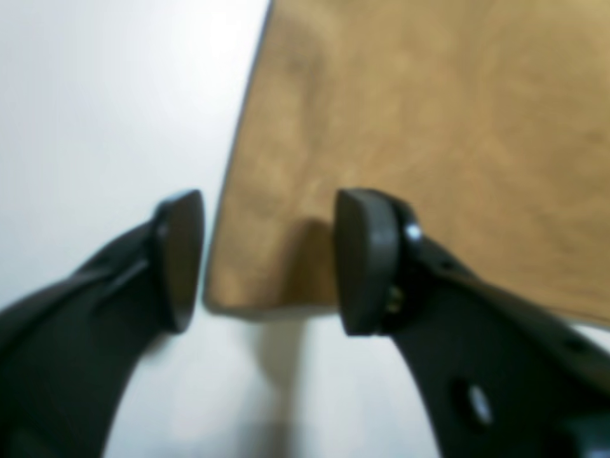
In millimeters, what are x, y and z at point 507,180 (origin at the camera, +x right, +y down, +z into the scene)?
(99, -23, 179)

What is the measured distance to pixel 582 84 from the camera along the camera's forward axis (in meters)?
0.196

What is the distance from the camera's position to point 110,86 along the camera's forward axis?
0.105m

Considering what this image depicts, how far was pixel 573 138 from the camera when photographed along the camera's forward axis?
0.636 ft

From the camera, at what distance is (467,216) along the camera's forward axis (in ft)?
0.537

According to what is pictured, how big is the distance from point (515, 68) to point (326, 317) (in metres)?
0.154

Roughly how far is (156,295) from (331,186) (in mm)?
79

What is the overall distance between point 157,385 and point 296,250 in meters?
0.067

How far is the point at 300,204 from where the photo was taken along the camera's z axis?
0.130 metres

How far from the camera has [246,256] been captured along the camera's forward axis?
4.83 inches

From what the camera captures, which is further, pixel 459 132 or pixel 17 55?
pixel 459 132

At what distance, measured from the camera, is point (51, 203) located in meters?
0.099

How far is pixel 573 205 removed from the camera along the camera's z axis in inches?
7.57

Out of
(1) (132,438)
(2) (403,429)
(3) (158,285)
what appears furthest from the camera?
(2) (403,429)

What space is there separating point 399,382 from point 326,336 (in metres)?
0.042

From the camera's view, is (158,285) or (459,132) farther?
(459,132)

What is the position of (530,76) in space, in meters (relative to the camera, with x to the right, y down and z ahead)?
(0.112, -0.076, 0.183)

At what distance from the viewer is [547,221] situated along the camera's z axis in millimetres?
187

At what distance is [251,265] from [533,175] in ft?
0.500

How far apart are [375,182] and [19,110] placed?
0.126 metres

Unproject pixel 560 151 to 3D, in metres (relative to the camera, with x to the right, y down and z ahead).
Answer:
(0.131, -0.040, 0.191)

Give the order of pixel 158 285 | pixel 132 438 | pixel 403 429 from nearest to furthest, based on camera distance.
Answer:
pixel 158 285
pixel 132 438
pixel 403 429
